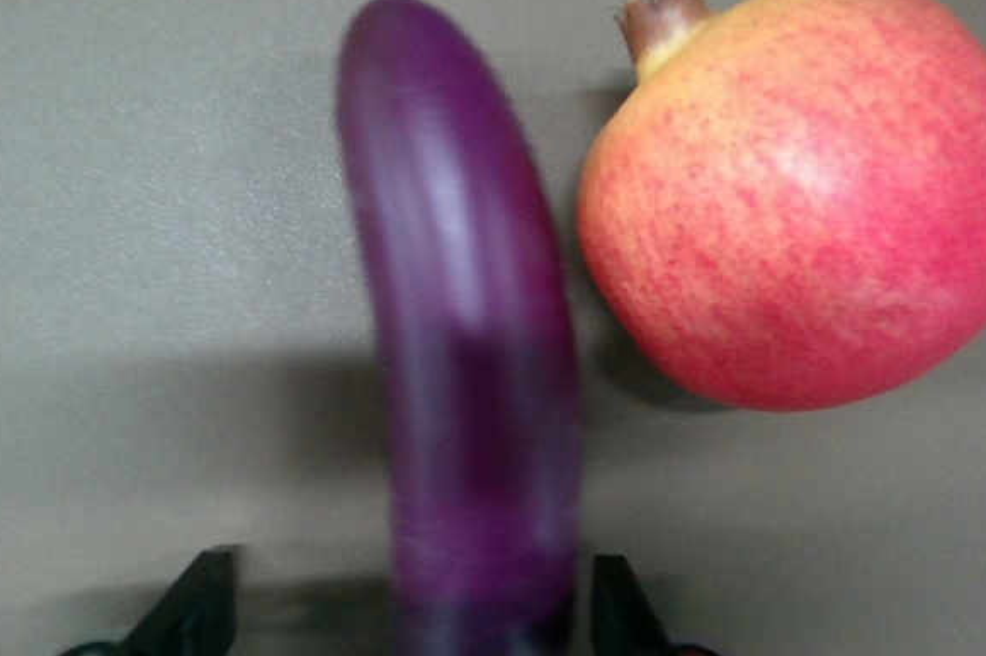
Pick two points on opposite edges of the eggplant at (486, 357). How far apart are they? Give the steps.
Physical size ~ 3.6 cm
Edges: (387, 367), (574, 349)
Size in the image = sqrt((574 - 387)**2 + (367 - 349)**2) = 188 px
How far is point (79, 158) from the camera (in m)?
0.14
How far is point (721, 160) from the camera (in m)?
0.10
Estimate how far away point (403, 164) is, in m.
0.12
